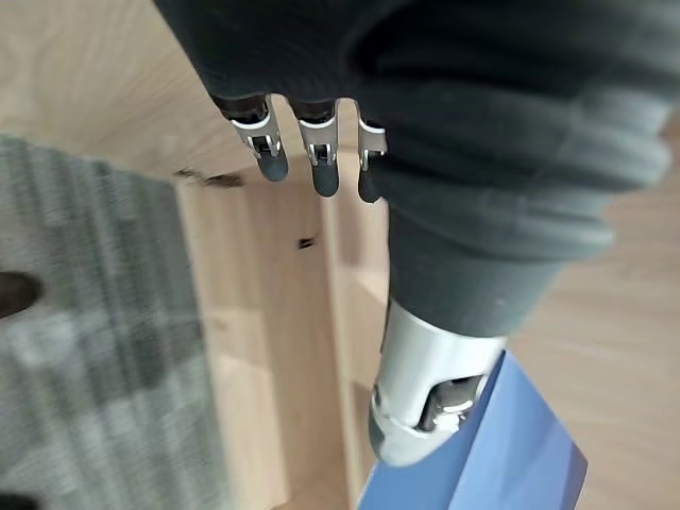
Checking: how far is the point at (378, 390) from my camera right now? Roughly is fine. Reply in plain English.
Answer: I'd say 4 inches.
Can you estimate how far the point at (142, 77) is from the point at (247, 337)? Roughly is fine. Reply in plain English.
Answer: 20 inches or so.
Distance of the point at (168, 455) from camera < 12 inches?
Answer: no
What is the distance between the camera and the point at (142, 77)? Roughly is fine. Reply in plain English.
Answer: I'd estimate 10 inches.
